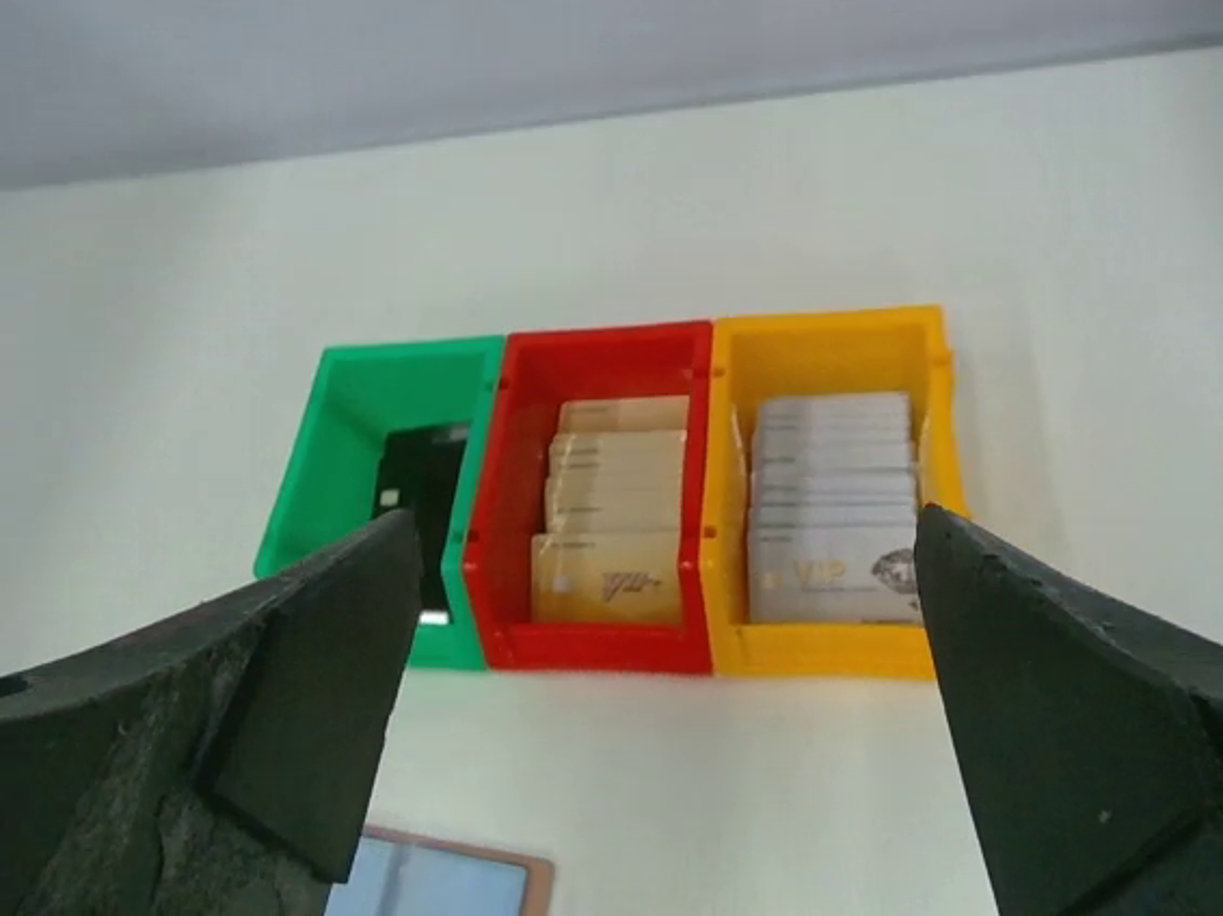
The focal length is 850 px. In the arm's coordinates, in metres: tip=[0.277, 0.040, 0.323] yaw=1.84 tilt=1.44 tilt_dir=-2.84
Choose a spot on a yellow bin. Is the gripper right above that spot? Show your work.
Yellow bin: at (832, 649)
Where the gripper would land: (818, 786)
Gap right in the picture ≈ 0.014 m
Gap up in the picture ≈ 0.055 m
Picture right, in the arm's axes = (cos(yaw), sin(yaw)) = (cos(1.84), sin(1.84)) = (-0.266, 0.964)
Picture up, in the arm's axes = (-sin(yaw), cos(yaw)) = (-0.964, -0.266)
Move = gap right × picture right + gap up × picture up = 0.014 × (-0.266, 0.964) + 0.055 × (-0.964, -0.266) = (-0.057, -0.001) m
Goal = tip + move = (0.277, 0.040) + (-0.057, -0.001) = (0.220, 0.039) m
Length of the move = √((-0.057)² + (-0.001)²) = 0.057 m
Lined up (within 0.02 m)? 0.057 ≥ 0.02, so no
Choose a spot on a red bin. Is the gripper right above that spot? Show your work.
Red bin: at (606, 644)
Where the gripper would land: (818, 786)
Gap right in the picture ≈ -0.097 m
Gap up in the picture ≈ 0.064 m
Picture right, in the arm's axes = (cos(yaw), sin(yaw)) = (cos(1.84), sin(1.84)) = (-0.266, 0.964)
Picture up, in the arm's axes = (-sin(yaw), cos(yaw)) = (-0.964, -0.266)
Move = gap right × picture right + gap up × picture up = -0.097 × (-0.266, 0.964) + 0.064 × (-0.964, -0.266) = (-0.036, -0.111) m
Goal = tip + move = (0.277, 0.040) + (-0.036, -0.111) = (0.241, -0.071) m
Length of the move = √((-0.036)² + (-0.111)²) = 0.117 m
Lined up (within 0.02 m)? 0.117 ≥ 0.02, so no
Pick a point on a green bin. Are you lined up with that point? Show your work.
Green bin: at (325, 469)
Where the gripper would land: (818, 786)
Gap right in the picture ≈ -0.267 m
Gap up in the picture ≈ 0.170 m
Picture right, in the arm's axes = (cos(yaw), sin(yaw)) = (cos(1.84), sin(1.84)) = (-0.266, 0.964)
Picture up, in the arm's axes = (-sin(yaw), cos(yaw)) = (-0.964, -0.266)
Move = gap right × picture right + gap up × picture up = -0.267 × (-0.266, 0.964) + 0.170 × (-0.964, -0.266) = (-0.093, -0.303) m
Goal = tip + move = (0.277, 0.040) + (-0.093, -0.303) = (0.184, -0.263) m
Length of the move = √((-0.093)² + (-0.303)²) = 0.317 m
Lined up (within 0.02 m)? 0.317 ≥ 0.02, so no
